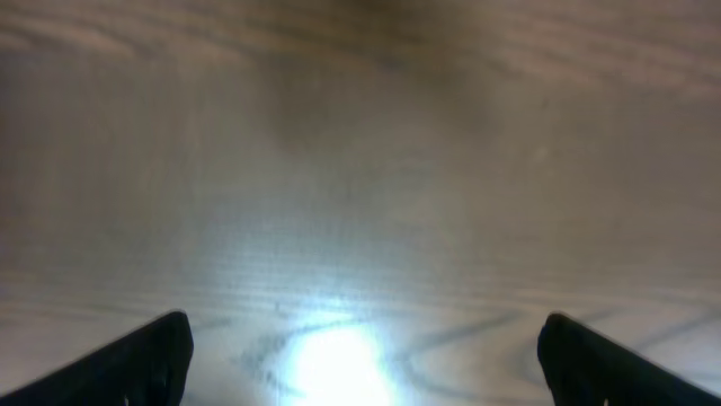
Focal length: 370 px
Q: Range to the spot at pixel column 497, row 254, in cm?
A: Approx. 28.0 cm
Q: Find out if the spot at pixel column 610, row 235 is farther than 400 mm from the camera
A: No
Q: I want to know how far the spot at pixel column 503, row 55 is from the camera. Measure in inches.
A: Approx. 10.4 in
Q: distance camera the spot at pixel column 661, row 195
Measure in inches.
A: Approx. 11.4 in
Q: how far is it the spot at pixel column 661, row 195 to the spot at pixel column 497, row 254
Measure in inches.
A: Approx. 5.7 in
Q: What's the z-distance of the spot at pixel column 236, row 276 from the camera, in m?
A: Approx. 0.260 m
